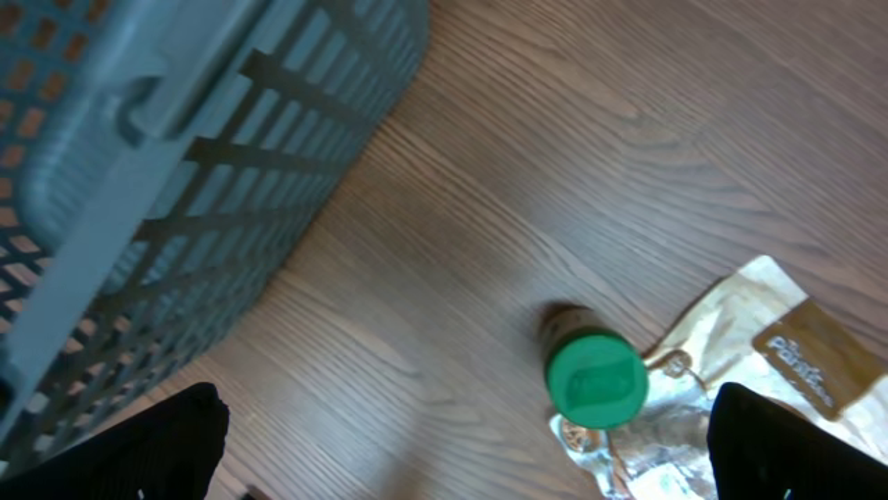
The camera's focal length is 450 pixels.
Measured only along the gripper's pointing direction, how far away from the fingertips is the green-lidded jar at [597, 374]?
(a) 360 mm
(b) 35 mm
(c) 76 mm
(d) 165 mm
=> (d)
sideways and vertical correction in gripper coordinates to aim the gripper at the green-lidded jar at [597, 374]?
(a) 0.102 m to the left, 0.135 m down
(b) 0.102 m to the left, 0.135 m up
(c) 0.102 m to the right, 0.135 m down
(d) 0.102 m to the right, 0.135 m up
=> (c)
